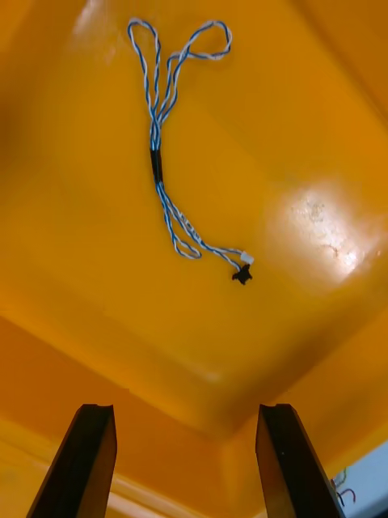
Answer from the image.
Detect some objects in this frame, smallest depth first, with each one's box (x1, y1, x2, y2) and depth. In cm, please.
1. blue white twisted cable: [127, 18, 253, 272]; 18.2 cm
2. yellow plastic bin: [0, 0, 388, 518]; 19.4 cm

